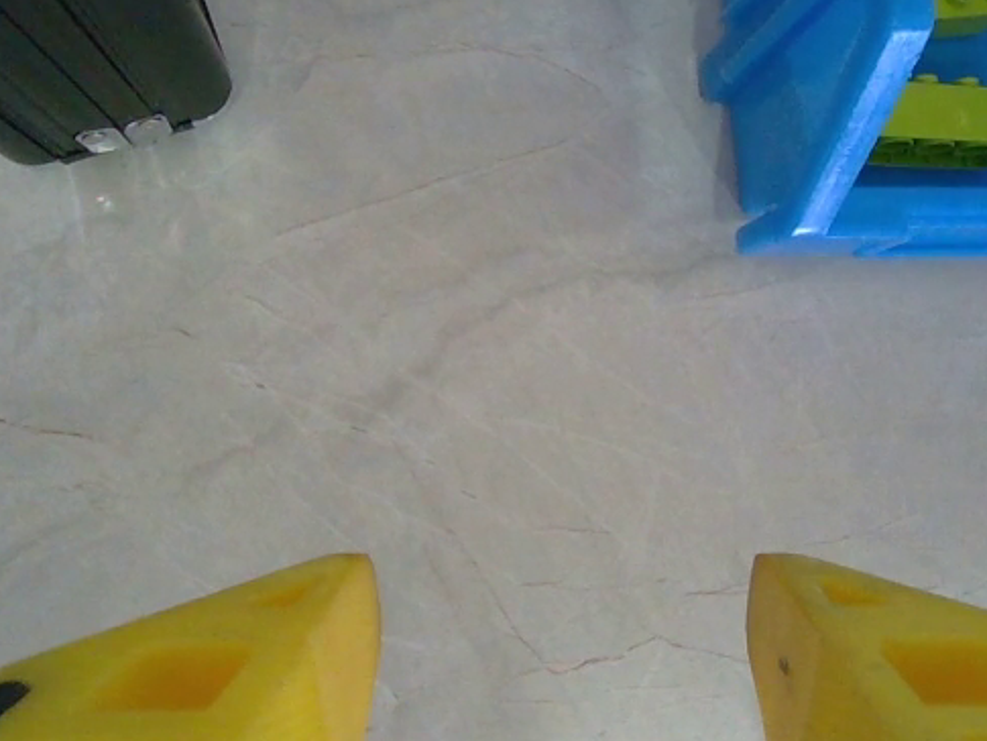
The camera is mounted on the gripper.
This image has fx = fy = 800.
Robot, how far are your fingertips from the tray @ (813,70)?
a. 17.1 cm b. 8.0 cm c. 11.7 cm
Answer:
a. 17.1 cm
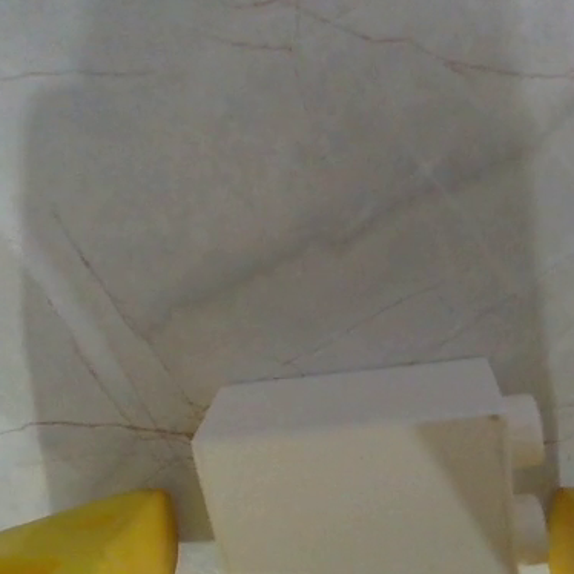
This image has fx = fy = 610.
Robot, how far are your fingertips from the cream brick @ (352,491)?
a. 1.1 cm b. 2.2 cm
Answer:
b. 2.2 cm
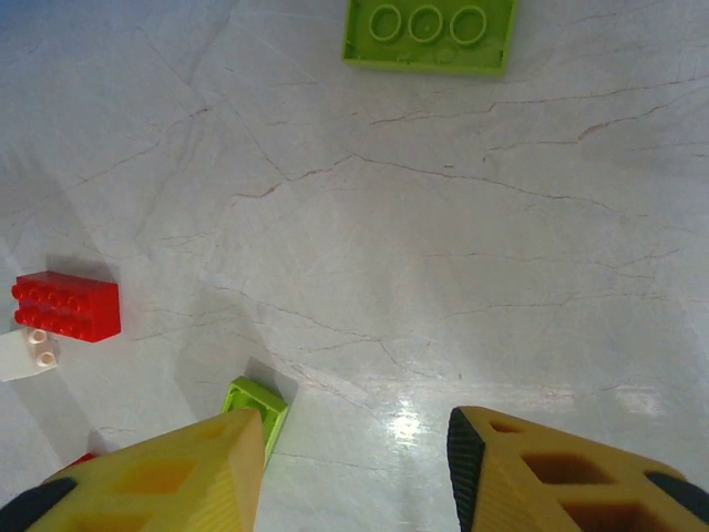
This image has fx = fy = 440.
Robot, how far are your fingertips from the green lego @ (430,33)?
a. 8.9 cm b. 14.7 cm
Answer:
b. 14.7 cm
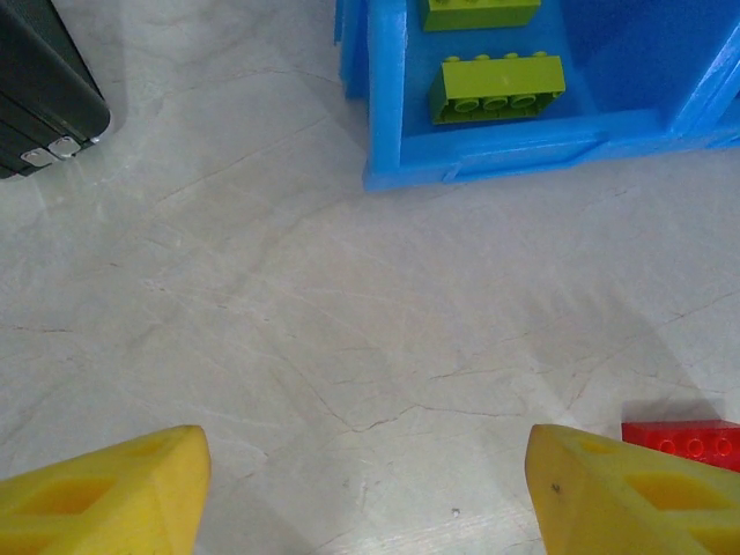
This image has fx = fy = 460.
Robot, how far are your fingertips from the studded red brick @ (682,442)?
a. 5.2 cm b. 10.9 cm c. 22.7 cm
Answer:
c. 22.7 cm
